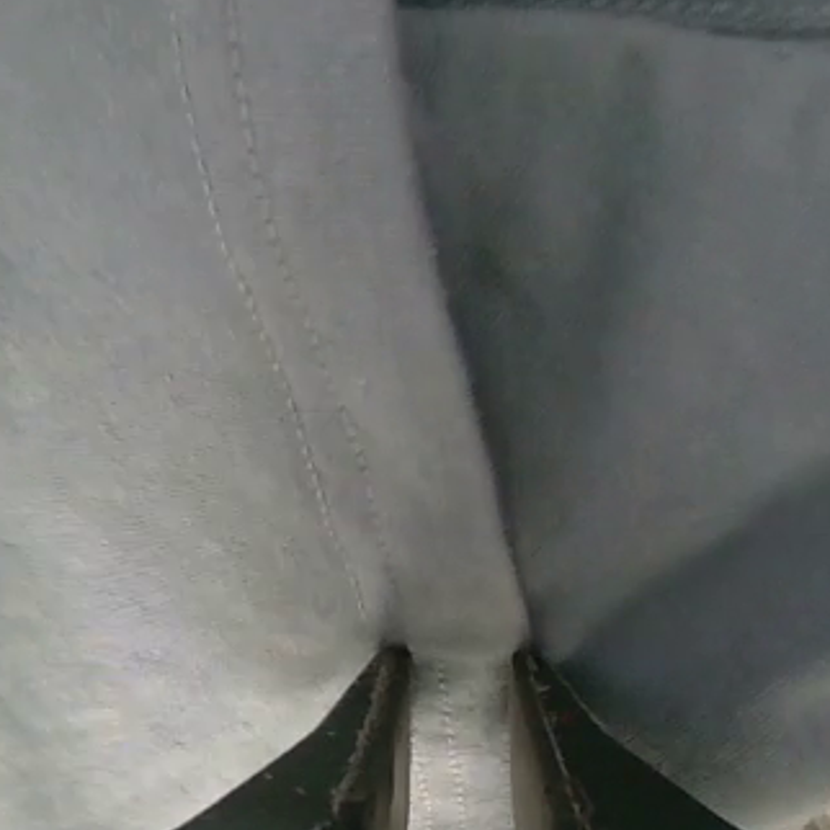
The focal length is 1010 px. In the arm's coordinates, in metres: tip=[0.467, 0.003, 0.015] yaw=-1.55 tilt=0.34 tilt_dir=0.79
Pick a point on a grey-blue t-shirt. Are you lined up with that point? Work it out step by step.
Grey-blue t-shirt: at (21, 357)
Going straight down, the gripper lands at: (457, 678)
Error right in the picture: about -0.060 m
Error up in the picture: about 0.045 m
Picture right, in the arm's axes = (cos(yaw), sin(yaw)) = (cos(-1.55), sin(-1.55)) = (0.021, -1.000)
Picture up, in the arm's axes = (-sin(yaw), cos(yaw)) = (1.000, 0.021)
Move = error right * picture right + error up * picture up = -0.060 * (0.021, -1.000) + 0.045 * (1.000, 0.021) = (0.044, 0.061) m
Goal = tip + move = (0.467, 0.003) + (0.044, 0.061) = (0.511, 0.064) m
Length of the move = sqrt(0.044^2 + 0.061^2) = 0.075 m
Lined up (within 0.02 m)? 0.075 >= 0.02, so no
